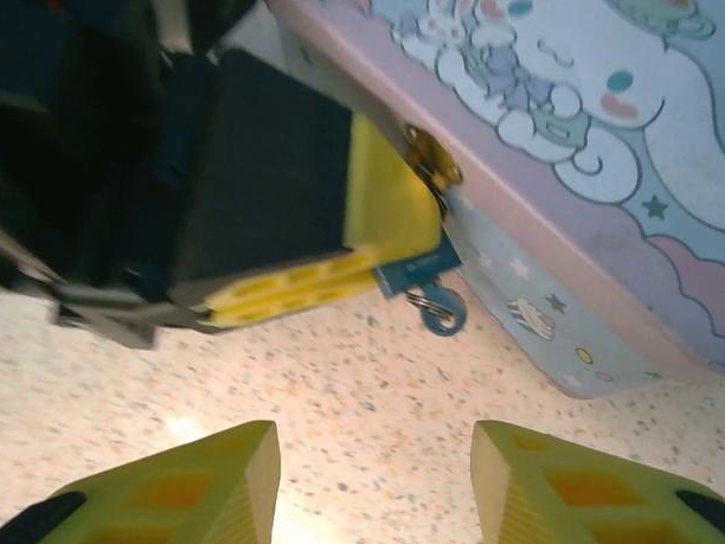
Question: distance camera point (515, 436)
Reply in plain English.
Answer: Around 3.2 inches.

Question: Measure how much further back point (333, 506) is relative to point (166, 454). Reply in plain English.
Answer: It's 5.0 inches deeper.

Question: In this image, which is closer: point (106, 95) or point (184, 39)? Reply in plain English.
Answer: Point (106, 95) is nearer the lens.

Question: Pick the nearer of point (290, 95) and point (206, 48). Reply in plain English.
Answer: Point (290, 95) is nearer the lens.

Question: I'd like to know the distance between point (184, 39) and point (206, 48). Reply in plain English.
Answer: About 0.6 inches.

